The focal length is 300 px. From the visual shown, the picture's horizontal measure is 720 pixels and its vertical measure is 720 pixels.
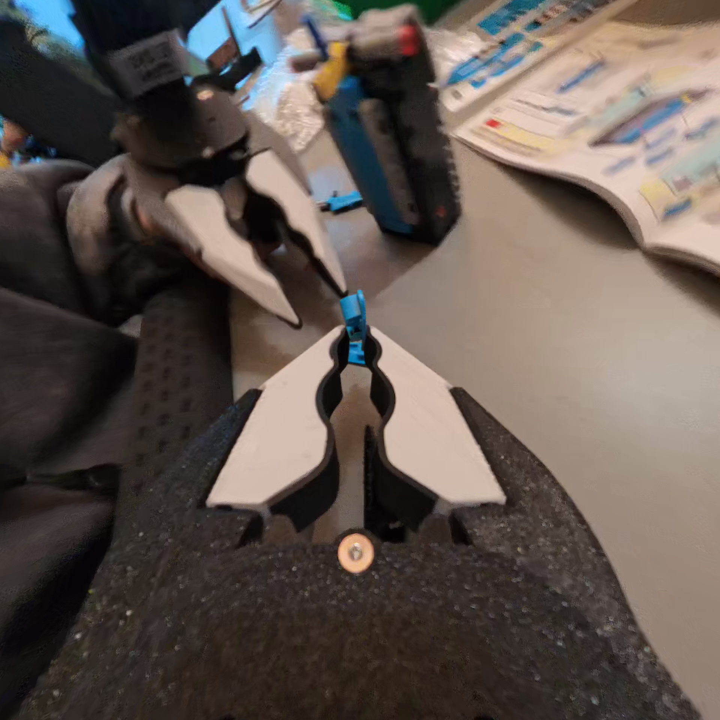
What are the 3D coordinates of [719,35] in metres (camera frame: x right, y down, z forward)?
(0.203, -0.183, 0.171)

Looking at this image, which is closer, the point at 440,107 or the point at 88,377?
the point at 440,107

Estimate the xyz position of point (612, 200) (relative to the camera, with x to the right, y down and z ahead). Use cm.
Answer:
(12.6, -8.0, 15.1)

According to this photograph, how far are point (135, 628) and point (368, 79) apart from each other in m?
0.189

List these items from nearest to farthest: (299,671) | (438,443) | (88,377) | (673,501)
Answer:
(299,671), (438,443), (673,501), (88,377)

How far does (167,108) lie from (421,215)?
0.164 m

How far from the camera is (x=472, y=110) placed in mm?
255

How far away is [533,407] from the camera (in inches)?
5.66

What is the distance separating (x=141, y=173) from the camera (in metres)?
0.171

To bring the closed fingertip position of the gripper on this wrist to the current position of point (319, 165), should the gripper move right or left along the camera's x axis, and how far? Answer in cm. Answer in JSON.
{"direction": "left", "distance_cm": 4.3}

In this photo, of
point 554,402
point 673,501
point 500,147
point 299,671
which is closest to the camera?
point 299,671

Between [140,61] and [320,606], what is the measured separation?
250 mm

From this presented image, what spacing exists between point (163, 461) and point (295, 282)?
167mm

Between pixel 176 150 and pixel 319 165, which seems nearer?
pixel 176 150

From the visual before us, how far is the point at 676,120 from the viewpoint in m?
0.151

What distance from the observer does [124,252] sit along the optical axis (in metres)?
0.290

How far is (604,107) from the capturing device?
186mm

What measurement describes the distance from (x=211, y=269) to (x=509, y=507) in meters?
0.181

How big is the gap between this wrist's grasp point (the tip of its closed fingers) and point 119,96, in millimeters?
196

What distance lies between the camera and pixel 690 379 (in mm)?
123

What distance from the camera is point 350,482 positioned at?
6.57 inches

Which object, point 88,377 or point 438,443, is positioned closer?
point 438,443

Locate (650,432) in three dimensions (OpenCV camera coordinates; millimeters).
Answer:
(117, 29, 122)

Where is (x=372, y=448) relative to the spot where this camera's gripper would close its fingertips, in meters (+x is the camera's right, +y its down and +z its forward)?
(0.008, 0.065, 0.017)

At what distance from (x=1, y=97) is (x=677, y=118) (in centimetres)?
136.4

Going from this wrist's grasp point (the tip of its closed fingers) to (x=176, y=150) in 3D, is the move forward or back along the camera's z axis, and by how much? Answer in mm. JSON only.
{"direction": "forward", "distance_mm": 21}

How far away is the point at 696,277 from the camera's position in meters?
0.137
